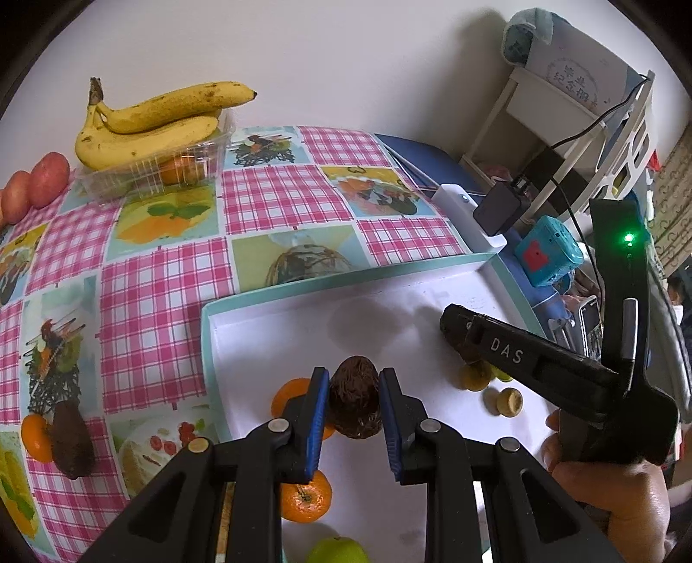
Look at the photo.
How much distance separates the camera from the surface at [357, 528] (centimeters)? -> 12.3 cm
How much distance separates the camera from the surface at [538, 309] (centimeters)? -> 28.7 cm
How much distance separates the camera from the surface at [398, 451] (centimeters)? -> 6.8 cm
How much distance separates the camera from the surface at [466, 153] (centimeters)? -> 48.7 cm
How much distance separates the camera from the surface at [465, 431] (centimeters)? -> 17.5 cm
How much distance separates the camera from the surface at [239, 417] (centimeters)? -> 14.1 cm
